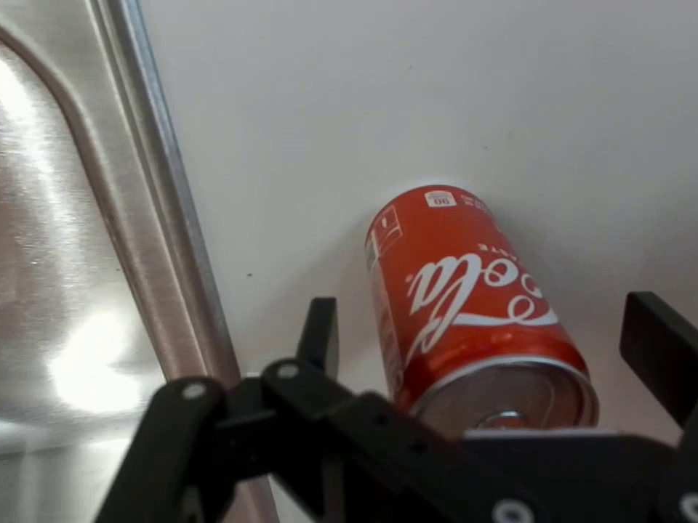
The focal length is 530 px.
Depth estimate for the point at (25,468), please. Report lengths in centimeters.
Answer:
approximately 37.8 centimeters
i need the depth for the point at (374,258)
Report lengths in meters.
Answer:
approximately 0.204 meters
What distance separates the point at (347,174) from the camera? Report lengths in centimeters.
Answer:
approximately 21.3 centimeters
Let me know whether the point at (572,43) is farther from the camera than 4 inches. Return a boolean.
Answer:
true
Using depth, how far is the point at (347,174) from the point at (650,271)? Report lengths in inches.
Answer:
approximately 6.1 inches
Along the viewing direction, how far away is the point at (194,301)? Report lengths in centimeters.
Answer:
approximately 23.9 centimeters
